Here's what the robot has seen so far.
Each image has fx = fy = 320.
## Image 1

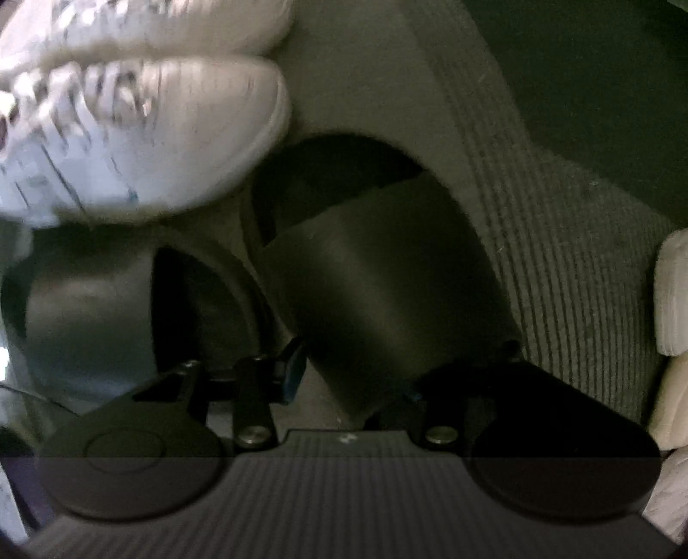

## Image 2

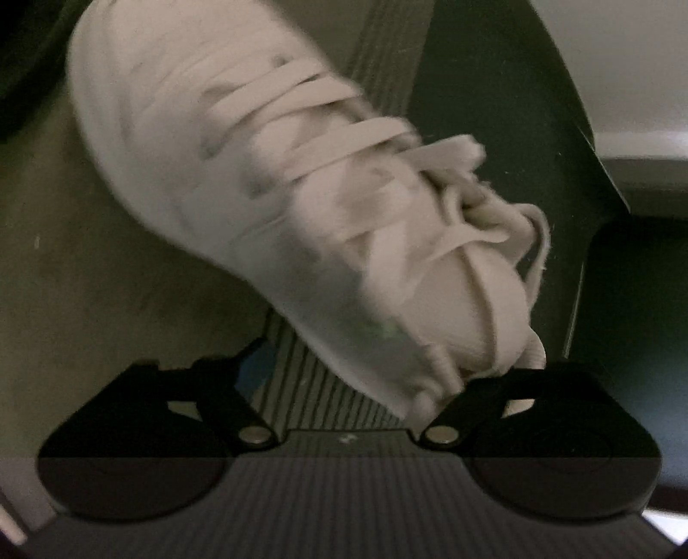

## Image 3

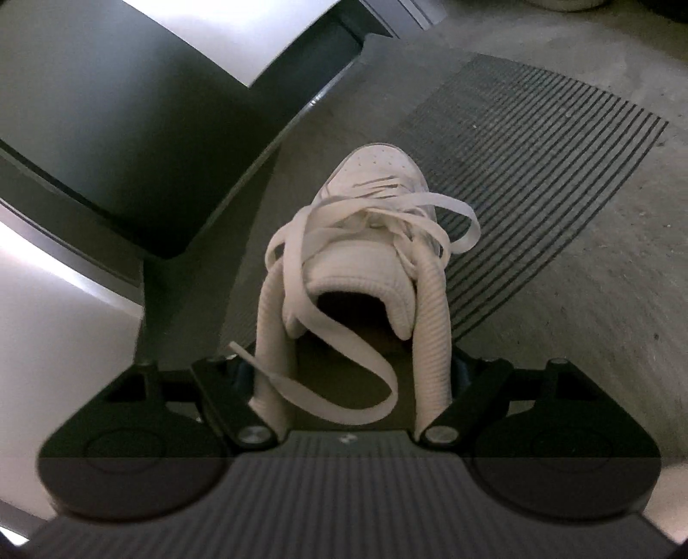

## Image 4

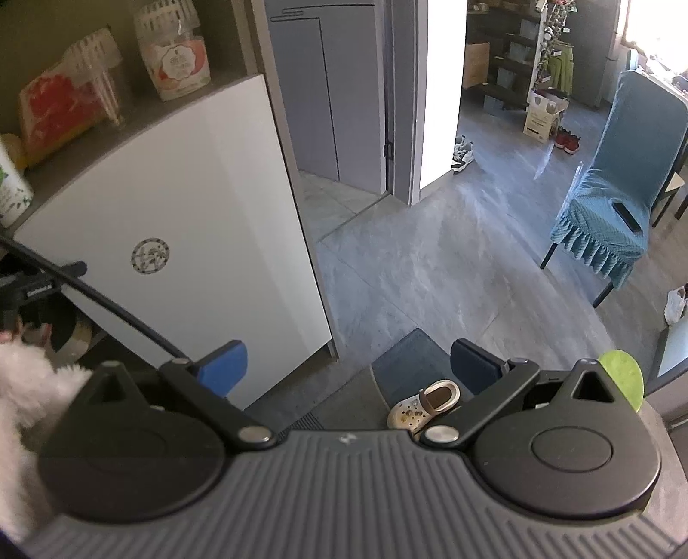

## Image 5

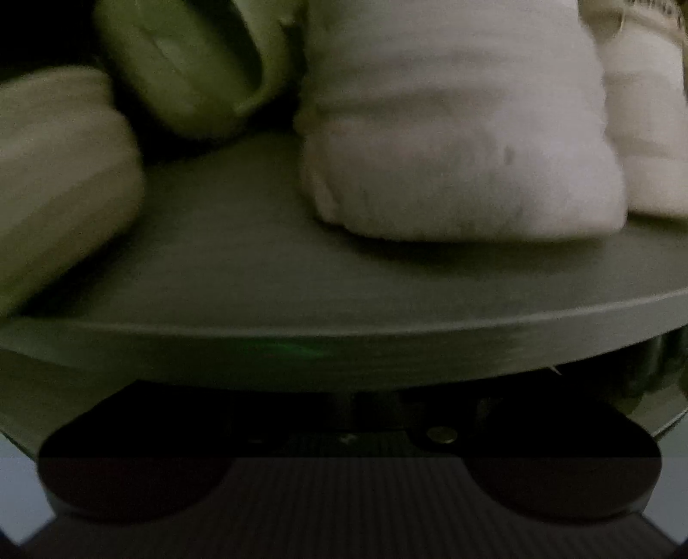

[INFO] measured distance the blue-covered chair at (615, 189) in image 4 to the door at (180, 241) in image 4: 151.4 centimeters
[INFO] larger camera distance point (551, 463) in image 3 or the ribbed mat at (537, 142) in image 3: the ribbed mat at (537, 142) in image 3
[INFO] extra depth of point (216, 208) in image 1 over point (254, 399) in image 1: 11.8 centimeters
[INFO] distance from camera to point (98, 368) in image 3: 60.2 centimeters
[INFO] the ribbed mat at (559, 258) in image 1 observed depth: 18.9 centimeters
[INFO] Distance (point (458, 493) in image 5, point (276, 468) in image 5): 3.4 centimeters
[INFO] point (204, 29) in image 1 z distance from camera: 14.2 centimeters
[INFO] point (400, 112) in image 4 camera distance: 119.5 centimeters
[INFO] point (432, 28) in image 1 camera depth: 19.3 centimeters
